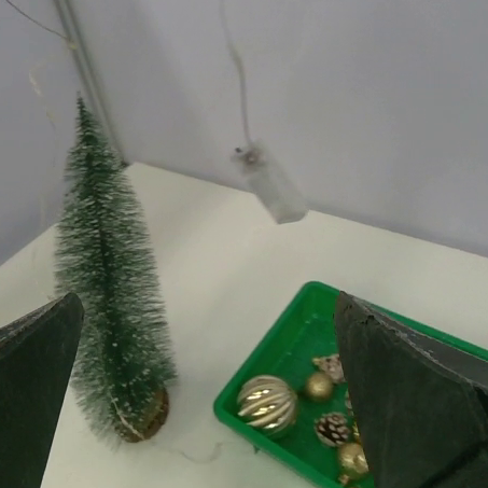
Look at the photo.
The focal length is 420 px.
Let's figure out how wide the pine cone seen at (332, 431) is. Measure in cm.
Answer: Something like 3.8 cm.
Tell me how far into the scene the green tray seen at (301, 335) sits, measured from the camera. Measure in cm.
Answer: The green tray seen at (301, 335) sits about 62.2 cm away.
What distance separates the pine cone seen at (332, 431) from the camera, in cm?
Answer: It's about 48.9 cm away.
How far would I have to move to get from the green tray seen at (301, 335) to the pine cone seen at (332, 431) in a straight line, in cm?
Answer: It's about 15.8 cm.
